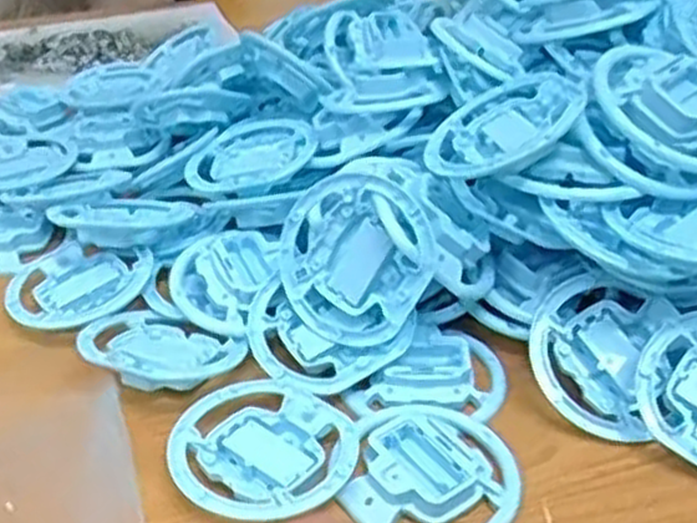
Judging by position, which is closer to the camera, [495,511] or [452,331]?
[495,511]

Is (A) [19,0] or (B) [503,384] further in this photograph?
(A) [19,0]

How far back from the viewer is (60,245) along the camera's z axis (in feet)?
2.288

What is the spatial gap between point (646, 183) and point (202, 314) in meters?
0.297

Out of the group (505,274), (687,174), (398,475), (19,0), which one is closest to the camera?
(398,475)

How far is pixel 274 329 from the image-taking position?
0.591m

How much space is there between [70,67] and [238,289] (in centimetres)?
54.4

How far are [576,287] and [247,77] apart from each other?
373 millimetres

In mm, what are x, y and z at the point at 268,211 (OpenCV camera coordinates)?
(-59, -37, 663)

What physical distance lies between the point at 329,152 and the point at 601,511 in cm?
33.2

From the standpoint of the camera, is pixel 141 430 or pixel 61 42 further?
pixel 61 42

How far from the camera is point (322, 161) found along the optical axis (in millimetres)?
694

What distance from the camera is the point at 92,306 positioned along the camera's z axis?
632mm

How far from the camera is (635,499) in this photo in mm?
507

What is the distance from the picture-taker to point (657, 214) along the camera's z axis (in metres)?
0.570

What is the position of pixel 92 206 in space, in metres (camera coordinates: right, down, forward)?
(-0.203, -0.044, 0.712)

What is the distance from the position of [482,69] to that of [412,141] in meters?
0.076

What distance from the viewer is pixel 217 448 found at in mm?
520

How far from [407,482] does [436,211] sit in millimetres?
169

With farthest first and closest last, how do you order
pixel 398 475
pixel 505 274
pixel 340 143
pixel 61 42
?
pixel 61 42 → pixel 340 143 → pixel 505 274 → pixel 398 475

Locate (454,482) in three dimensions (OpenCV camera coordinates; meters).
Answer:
(0.059, 0.122, 0.498)

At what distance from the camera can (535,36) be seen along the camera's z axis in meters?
0.682

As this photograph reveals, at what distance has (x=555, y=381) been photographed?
557 millimetres
